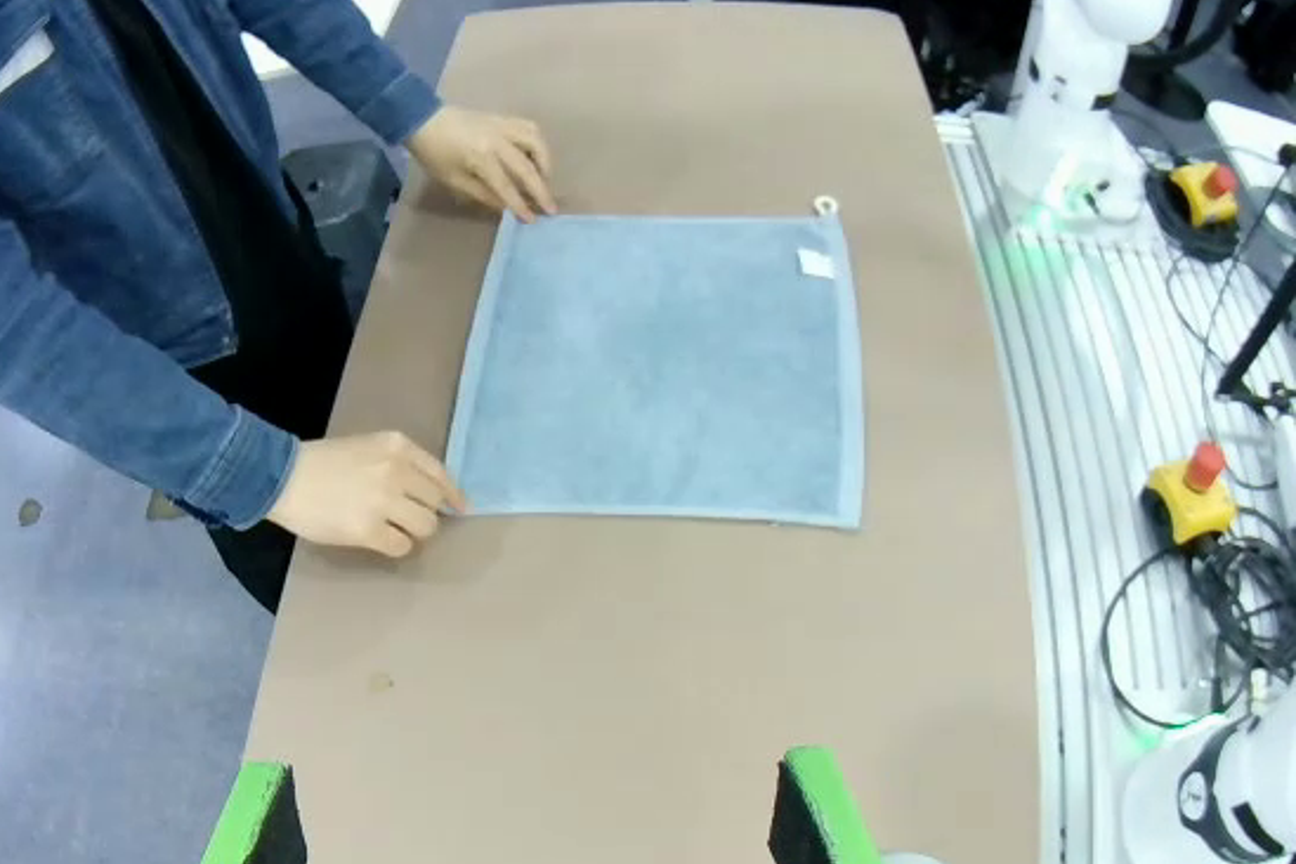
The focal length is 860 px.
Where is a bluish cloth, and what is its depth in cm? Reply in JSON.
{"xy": [664, 367], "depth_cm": 72.7}
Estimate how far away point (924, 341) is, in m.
0.701
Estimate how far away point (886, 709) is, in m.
0.572
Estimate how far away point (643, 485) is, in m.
0.680
